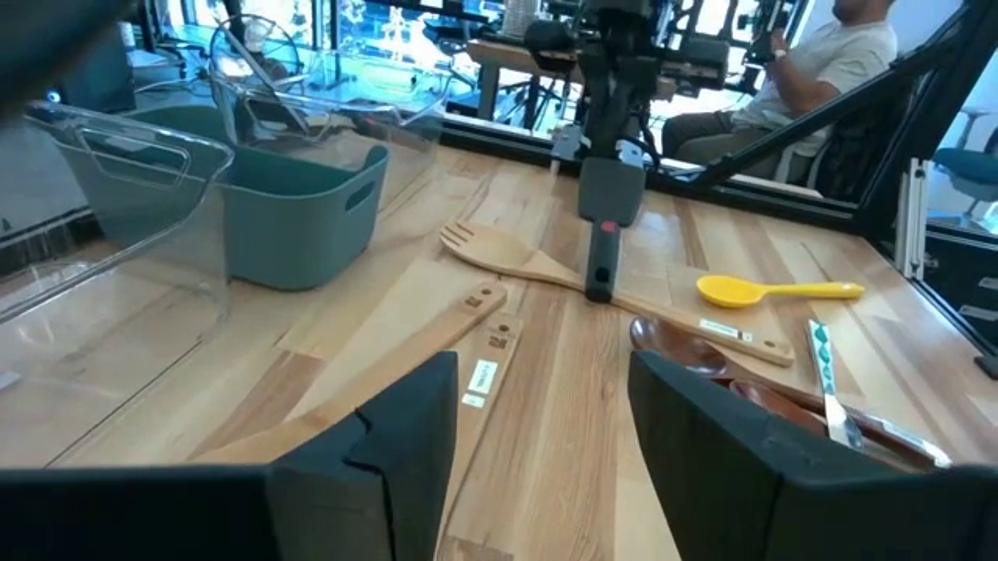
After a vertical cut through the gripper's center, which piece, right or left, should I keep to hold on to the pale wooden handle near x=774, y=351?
right
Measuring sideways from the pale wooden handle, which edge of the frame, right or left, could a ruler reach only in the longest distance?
left
